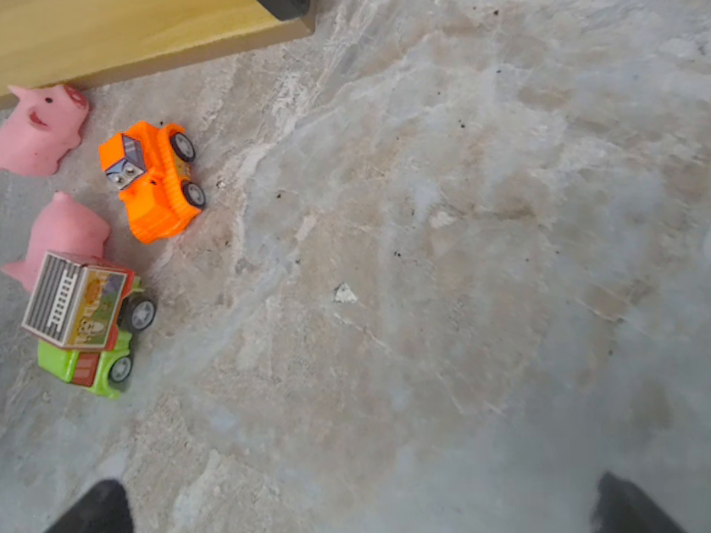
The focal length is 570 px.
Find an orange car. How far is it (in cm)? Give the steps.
Location: (149, 157)
Endpoints: (133, 125), (182, 229)
Size in the image = √((182 - 133)² + (229 - 125)²) = 115 px
Actual size ≈ 4.7 cm
Distance = focal length × actual size / size in the image = 570 × 4.7 / 115 = 23.3 cm
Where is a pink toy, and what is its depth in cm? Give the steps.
Location: (36, 136)
Endpoints: (29, 175), (51, 86)
Size in the image = √((51 - 29)² + (175 - 86)²) = 92 px
Actual size ≈ 4.2 cm
Distance = focal length × actual size / size in the image = 570 × 4.2 / 92 = 26.0 cm
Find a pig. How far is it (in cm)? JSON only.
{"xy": [70, 231], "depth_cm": 24.3}
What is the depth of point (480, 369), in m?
0.18
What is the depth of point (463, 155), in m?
0.20
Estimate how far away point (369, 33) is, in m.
0.23
